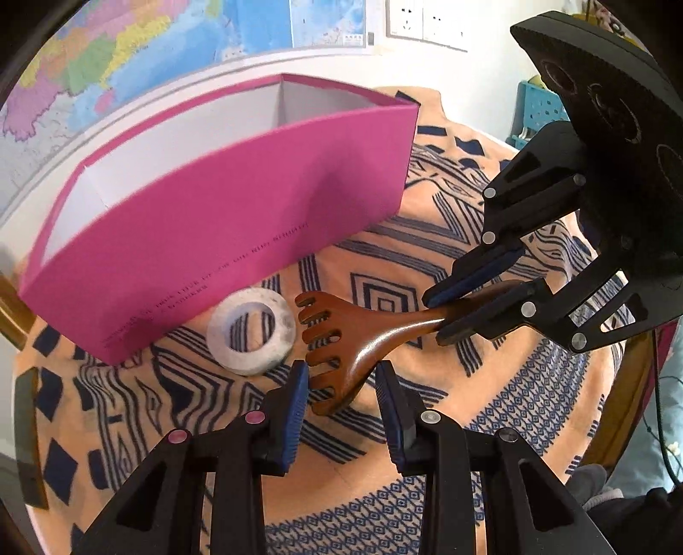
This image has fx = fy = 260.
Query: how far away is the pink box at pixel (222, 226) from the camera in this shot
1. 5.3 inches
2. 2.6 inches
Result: 1
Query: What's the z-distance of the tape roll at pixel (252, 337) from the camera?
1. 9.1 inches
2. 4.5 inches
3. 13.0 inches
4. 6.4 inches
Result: 4
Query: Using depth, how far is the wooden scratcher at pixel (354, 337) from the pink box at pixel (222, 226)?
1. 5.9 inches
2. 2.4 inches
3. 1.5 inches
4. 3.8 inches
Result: 4
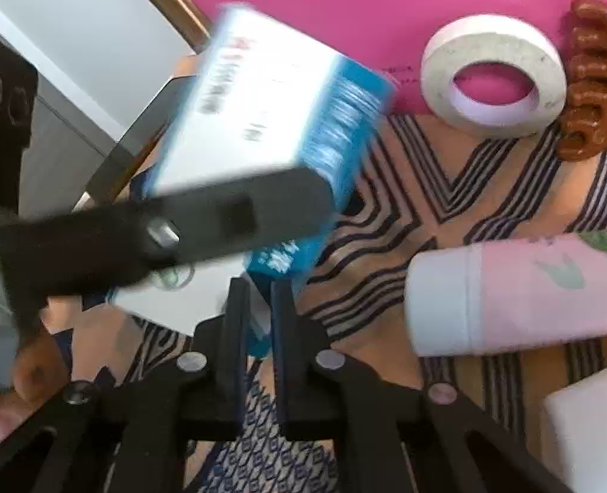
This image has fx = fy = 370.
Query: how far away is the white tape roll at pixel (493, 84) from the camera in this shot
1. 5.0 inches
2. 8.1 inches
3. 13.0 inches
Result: 1
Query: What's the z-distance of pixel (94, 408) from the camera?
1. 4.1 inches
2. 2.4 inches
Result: 2
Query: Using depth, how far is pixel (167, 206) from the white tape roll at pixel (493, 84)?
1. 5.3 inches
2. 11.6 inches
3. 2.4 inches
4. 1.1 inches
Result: 1
